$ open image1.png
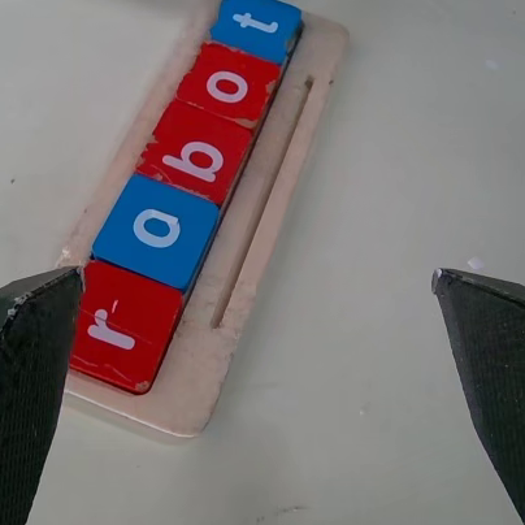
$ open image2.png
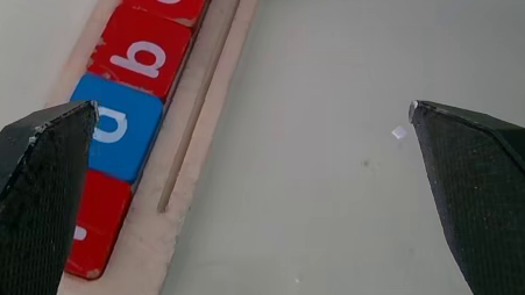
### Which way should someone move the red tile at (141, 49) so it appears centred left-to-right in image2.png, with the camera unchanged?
right

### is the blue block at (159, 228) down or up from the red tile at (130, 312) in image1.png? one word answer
up

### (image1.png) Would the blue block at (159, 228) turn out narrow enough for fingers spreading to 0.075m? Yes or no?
Yes

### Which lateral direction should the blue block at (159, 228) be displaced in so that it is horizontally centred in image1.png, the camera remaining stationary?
right

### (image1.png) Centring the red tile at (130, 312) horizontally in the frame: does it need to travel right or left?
right

